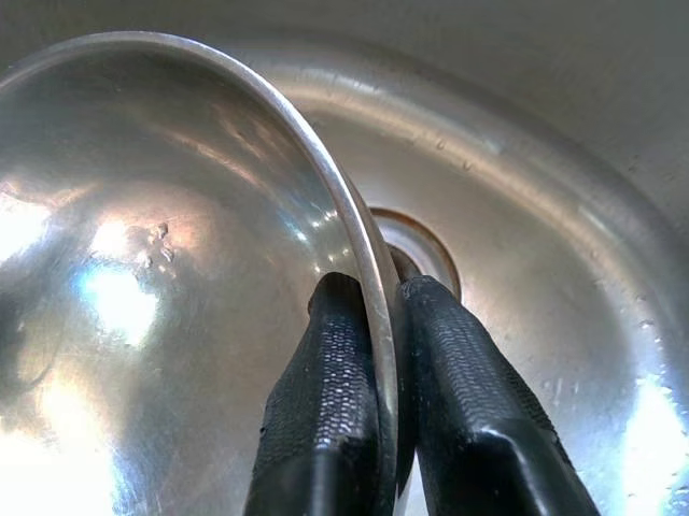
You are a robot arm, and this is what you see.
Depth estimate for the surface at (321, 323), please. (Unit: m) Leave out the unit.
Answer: 0.073
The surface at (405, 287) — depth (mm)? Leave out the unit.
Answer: 87
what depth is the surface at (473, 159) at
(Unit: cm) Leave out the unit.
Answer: 30.9
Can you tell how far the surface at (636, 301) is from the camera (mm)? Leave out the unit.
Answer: 276
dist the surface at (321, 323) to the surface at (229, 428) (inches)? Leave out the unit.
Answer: 2.4
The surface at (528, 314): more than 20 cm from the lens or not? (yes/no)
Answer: yes
